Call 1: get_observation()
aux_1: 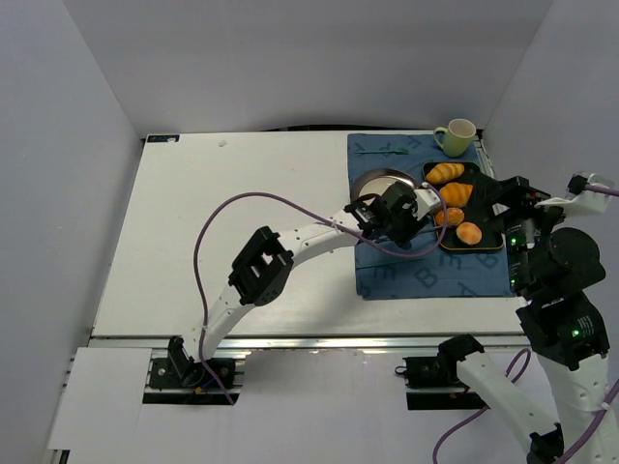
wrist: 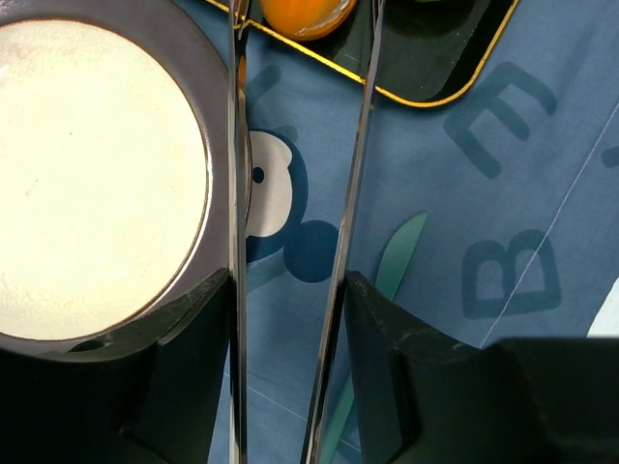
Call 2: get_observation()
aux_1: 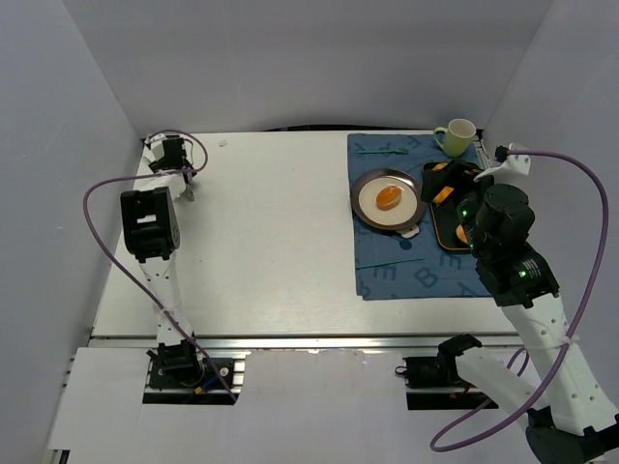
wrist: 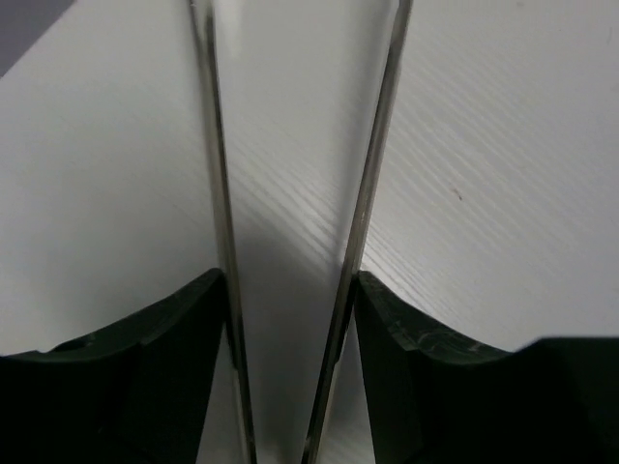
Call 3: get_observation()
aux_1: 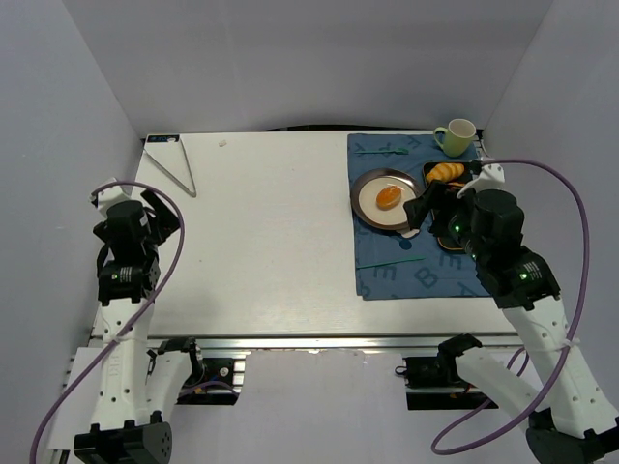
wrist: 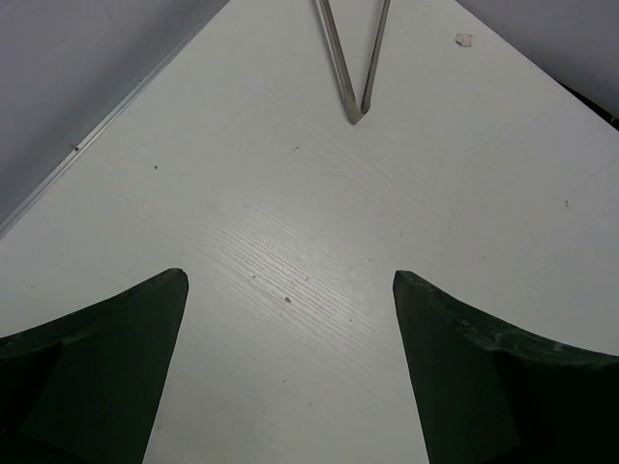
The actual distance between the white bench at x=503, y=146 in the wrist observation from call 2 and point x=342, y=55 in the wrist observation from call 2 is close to 80mm.
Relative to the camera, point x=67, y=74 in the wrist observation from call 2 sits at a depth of 151mm.
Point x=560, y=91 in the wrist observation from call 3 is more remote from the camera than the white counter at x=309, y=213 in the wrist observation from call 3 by 138mm.
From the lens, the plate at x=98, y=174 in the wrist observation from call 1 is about 207mm away.
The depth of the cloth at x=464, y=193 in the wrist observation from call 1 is 208mm.
